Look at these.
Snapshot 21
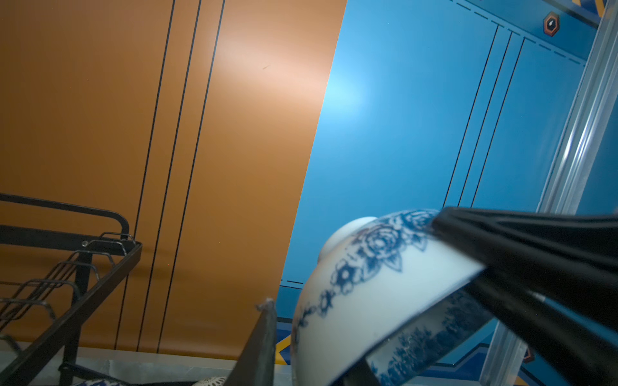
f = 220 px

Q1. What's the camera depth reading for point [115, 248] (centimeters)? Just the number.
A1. 23.8

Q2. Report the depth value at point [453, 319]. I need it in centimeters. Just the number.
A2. 13.0

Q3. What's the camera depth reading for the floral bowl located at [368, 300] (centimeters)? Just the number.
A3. 6.3

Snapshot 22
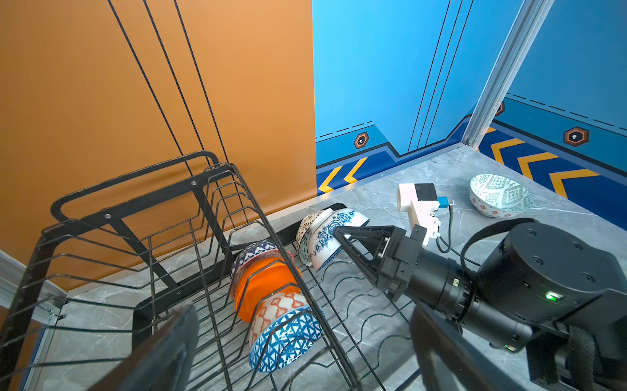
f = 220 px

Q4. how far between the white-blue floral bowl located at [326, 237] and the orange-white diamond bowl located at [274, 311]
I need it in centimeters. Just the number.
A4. 11.3

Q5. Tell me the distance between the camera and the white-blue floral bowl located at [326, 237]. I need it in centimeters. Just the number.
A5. 31.3

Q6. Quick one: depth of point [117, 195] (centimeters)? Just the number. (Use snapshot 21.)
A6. 37.1

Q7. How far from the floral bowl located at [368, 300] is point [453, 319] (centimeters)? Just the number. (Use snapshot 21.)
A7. 10.8

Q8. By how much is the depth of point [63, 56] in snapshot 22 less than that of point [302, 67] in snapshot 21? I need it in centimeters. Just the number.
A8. 11.8

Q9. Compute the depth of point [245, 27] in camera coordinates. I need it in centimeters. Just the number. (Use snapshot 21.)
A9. 37.1

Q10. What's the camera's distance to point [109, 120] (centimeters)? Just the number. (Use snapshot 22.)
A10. 33.5

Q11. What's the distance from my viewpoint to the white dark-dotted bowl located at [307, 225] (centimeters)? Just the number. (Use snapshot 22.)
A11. 39.3

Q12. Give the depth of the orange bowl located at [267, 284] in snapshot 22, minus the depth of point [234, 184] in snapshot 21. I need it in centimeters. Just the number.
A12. -7.1

